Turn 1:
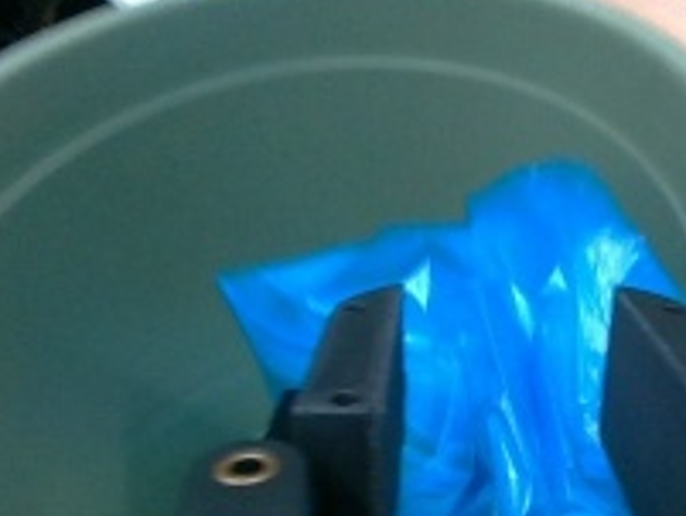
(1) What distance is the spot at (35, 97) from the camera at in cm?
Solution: 21.2
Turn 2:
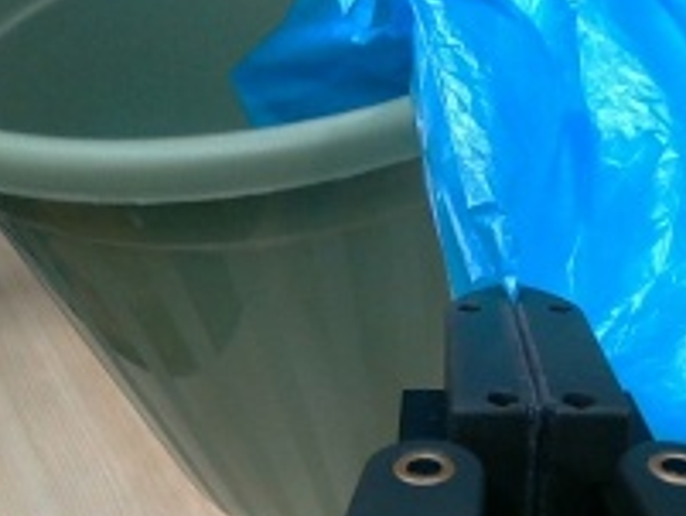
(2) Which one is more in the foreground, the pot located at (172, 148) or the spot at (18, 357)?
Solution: pot located at (172, 148)
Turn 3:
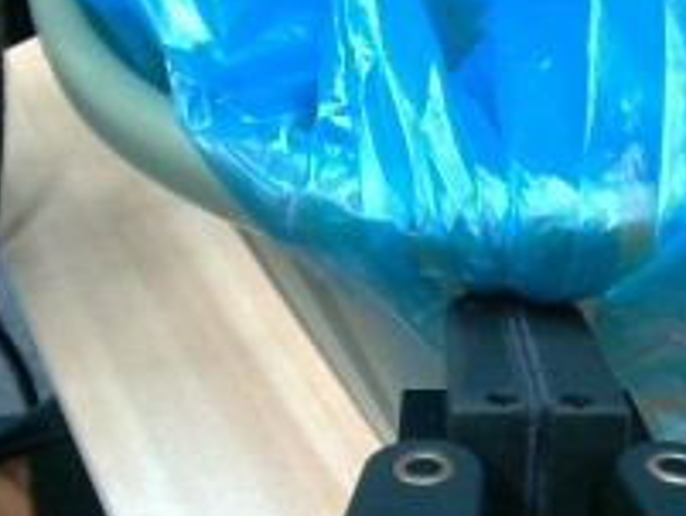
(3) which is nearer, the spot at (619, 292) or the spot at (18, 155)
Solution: spot at (619, 292)
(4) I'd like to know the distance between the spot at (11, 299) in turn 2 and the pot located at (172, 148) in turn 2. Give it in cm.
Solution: 32.3
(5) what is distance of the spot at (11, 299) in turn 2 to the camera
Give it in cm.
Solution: 42.7
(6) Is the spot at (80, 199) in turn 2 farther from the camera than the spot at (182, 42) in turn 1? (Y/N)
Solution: N
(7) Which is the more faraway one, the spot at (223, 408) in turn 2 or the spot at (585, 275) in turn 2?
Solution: spot at (223, 408) in turn 2
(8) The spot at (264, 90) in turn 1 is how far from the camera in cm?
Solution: 24.1
